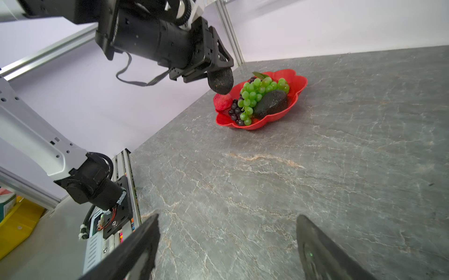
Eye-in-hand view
Please, the length of the dark pebbly avocado? A rough figure will do. Tell me briefly.
=> 80 mm end to end.
Can the hand, opened 100 mm, get around the dark pebbly avocado? (yes/no)
=> Yes.
Depth to the dark pebbly avocado, please. A rough figure will do. Tell me briefly.
=> About 364 mm.
How far away from the viewer does the red flower-shaped fruit bowl sit? A rough figure will do. Tell me briefly.
=> Approximately 408 mm.
